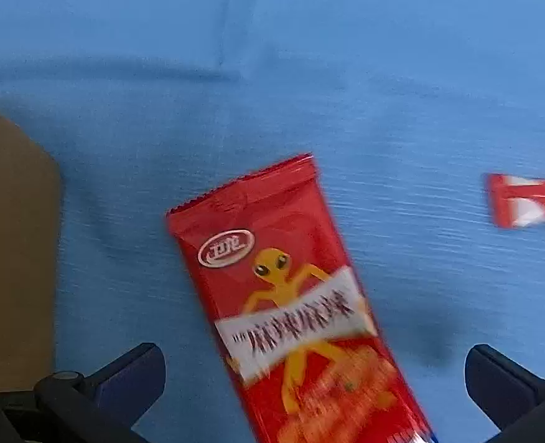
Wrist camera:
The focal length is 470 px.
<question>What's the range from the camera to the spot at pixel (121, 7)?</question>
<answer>228 mm</answer>
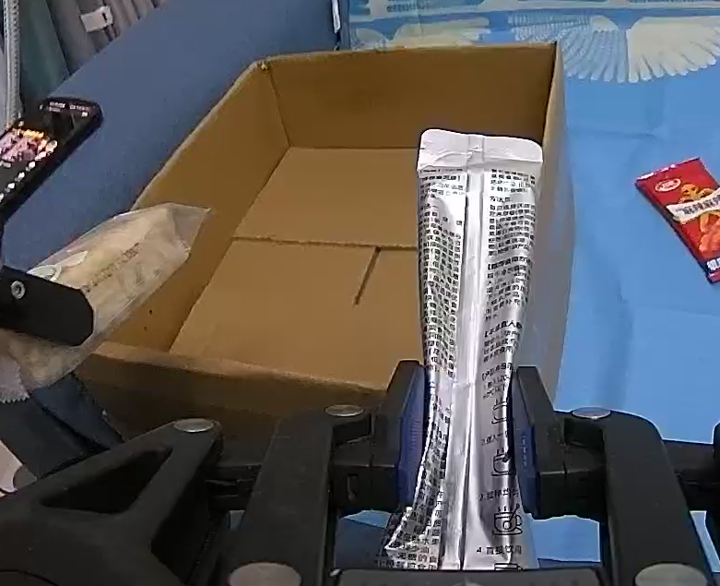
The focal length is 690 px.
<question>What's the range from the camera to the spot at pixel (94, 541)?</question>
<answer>66 mm</answer>
